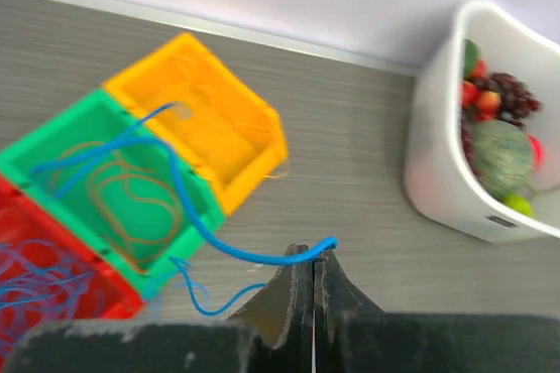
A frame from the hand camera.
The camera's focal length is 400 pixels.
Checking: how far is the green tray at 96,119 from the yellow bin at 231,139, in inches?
6.2 inches.
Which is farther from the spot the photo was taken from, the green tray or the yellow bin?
The yellow bin.
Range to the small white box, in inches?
20.6 inches.
